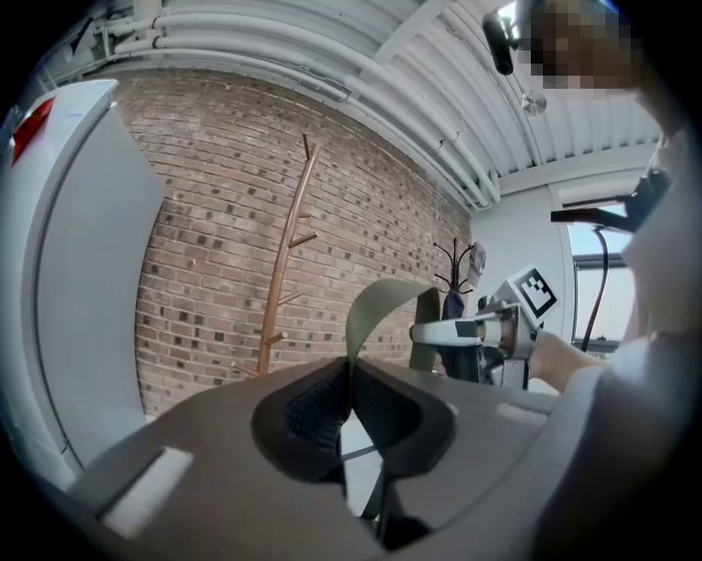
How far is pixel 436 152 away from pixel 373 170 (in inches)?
26.90

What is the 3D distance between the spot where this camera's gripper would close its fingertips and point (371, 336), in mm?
957

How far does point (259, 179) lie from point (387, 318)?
1110mm

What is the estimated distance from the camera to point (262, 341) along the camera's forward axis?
1.362ft

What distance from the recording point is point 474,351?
0.17 meters

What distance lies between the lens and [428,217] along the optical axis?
4.399ft

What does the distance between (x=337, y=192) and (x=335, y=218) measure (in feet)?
0.56

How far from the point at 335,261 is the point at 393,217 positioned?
0.57 meters

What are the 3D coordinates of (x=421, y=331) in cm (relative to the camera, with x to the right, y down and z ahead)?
(8.7, 6.3, 18.5)

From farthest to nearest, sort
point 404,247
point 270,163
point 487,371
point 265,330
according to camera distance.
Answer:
point 404,247 > point 270,163 > point 265,330 > point 487,371

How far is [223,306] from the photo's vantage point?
629mm

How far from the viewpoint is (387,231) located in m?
1.09

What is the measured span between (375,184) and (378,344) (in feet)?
3.59

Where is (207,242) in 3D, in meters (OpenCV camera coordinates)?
(-0.629, -0.163, 0.597)

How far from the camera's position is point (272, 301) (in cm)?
43.0

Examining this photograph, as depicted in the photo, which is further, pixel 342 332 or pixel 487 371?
pixel 342 332

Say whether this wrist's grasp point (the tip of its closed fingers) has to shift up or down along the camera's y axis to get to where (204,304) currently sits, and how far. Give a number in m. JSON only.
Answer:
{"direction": "down", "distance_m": 0.056}

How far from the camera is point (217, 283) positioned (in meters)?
0.62

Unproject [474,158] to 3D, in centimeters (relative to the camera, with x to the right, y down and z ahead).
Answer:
(107.1, -103.9, 102.4)

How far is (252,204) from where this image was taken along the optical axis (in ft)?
2.27

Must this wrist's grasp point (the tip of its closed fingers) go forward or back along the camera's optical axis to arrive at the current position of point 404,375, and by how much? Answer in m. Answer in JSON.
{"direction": "back", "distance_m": 0.036}

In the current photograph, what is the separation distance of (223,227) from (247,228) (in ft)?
0.37

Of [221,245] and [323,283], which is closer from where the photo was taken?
[221,245]

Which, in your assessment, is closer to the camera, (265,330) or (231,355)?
(265,330)

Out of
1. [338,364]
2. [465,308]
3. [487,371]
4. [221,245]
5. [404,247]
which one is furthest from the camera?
[465,308]

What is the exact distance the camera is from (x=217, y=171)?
1.954 feet

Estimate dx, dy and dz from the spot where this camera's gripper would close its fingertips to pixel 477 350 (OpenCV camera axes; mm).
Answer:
(161, 40, 66)
